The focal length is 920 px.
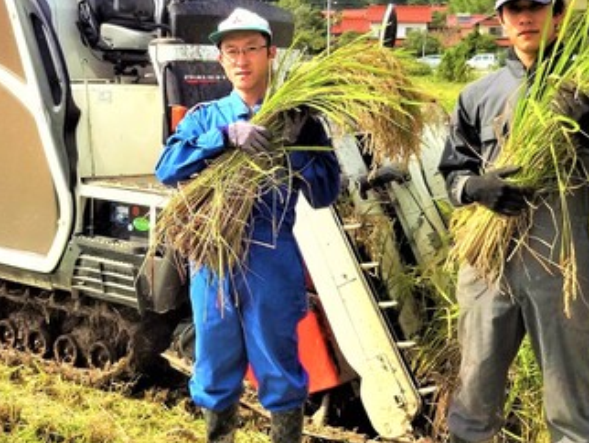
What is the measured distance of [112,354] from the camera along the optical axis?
5.09 meters

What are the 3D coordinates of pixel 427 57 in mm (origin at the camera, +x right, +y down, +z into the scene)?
(686, -852, 4774)

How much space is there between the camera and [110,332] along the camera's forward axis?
16.7 feet

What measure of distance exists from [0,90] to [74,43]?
781 millimetres

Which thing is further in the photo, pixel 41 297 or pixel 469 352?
pixel 41 297

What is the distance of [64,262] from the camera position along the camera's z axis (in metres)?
4.94

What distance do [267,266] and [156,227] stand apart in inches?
18.2

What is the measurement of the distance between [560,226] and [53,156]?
277cm

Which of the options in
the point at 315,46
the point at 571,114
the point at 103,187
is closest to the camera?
the point at 571,114

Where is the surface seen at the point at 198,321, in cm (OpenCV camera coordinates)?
(-37, 38, 360)

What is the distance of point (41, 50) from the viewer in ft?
15.9

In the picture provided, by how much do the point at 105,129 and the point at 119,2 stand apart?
847 millimetres

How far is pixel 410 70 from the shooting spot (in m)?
3.74

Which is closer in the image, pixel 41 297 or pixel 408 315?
pixel 408 315

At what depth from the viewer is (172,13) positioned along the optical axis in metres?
4.88

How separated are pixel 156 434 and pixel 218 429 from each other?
791 mm

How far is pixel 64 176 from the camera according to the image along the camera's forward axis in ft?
15.9

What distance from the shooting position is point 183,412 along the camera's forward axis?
185 inches

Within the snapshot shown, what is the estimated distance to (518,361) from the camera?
4039 mm

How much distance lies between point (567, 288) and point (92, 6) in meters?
3.48

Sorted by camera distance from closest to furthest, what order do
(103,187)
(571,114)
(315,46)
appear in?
1. (571,114)
2. (315,46)
3. (103,187)

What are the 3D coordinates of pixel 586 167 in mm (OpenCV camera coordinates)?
(951, -181, 3072)

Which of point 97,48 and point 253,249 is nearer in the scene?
point 253,249
